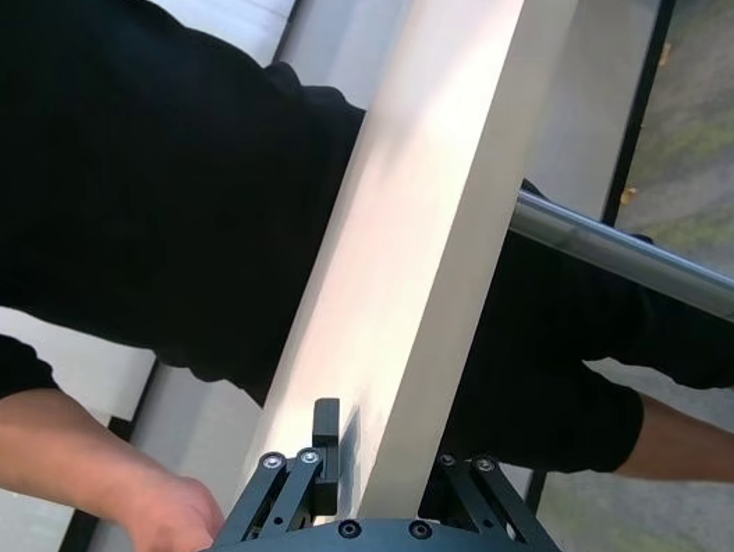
Q: distance camera the surface at x=697, y=391
In inches, please. Digits only.
A: 42.3
Q: Say the depth of the surface at x=361, y=59. In inches, please. Digits only.
A: 54.3
Q: So how far away from us is the surface at x=42, y=346 in this picture in inches? Digits only.
A: 43.7
Q: What distance separates the surface at x=724, y=223 from the camera in inches? Digits only.
A: 45.5
Q: camera to the surface at x=727, y=455 distance pls
In inches, please. Digits only.
A: 29.5
Q: From where this photo was taken, how far away is the surface at x=372, y=59 in inches? Digits only.
A: 54.6
Q: How far from the camera would you say the surface at x=252, y=31 is in inches? Digits only.
A: 50.8
